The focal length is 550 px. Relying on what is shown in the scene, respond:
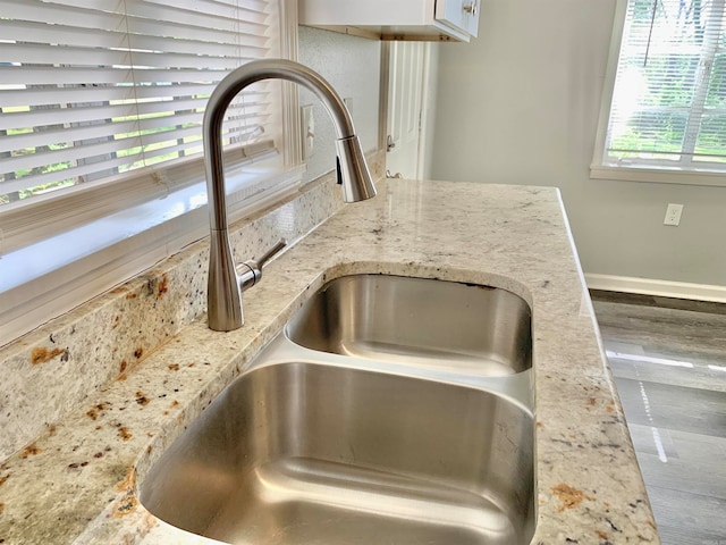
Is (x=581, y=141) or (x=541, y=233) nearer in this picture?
(x=541, y=233)

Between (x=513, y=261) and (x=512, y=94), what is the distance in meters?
2.43

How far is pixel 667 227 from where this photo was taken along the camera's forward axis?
3271 mm

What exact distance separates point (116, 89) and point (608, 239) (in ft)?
10.5

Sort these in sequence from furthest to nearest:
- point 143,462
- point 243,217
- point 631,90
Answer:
point 631,90, point 243,217, point 143,462

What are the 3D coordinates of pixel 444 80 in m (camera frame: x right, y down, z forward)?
(0.49, -1.17, 3.36)

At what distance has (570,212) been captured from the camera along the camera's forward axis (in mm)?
3406

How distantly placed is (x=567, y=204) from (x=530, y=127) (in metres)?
0.52

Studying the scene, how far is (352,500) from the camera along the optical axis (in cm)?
84

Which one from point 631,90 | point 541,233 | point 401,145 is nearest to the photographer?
point 541,233

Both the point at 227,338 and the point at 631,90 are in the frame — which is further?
the point at 631,90

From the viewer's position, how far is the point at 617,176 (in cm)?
324

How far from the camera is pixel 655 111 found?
10.3ft

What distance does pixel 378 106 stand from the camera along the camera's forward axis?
199 centimetres

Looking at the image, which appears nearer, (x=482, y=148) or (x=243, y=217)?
(x=243, y=217)

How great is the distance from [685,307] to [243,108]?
119 inches

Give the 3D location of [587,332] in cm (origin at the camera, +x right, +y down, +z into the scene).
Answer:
(35, 9, 87)

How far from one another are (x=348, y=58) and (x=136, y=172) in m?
0.94

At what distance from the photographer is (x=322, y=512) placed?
2.69ft

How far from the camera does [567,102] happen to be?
3217 mm

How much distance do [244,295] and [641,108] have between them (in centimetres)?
298

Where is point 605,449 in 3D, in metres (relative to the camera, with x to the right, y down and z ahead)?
(0.26, 0.19, 0.61)

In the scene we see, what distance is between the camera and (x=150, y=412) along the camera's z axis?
0.65 m
